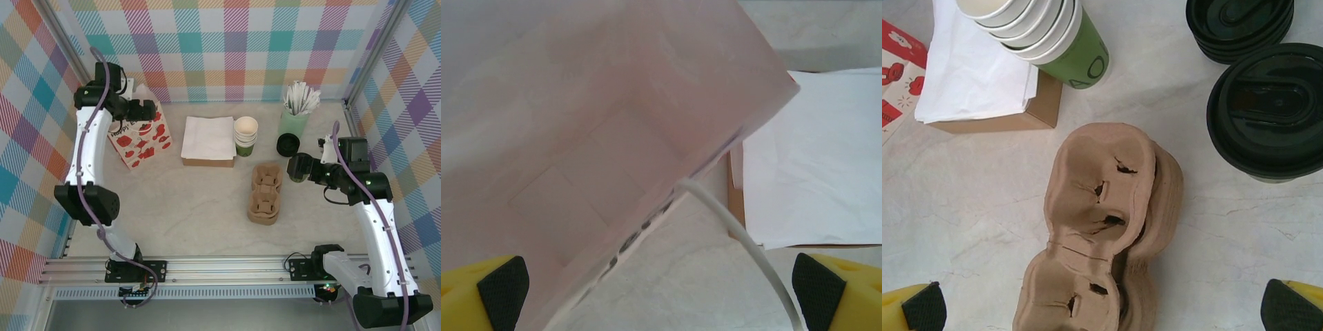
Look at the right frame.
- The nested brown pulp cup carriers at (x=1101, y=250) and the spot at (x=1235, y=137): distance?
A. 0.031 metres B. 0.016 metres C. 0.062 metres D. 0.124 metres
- D
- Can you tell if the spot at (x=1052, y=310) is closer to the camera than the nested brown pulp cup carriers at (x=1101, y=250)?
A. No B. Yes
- A
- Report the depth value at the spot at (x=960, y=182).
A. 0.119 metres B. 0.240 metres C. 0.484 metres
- C
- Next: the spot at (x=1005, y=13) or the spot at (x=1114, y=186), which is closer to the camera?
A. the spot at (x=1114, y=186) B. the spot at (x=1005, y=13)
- B
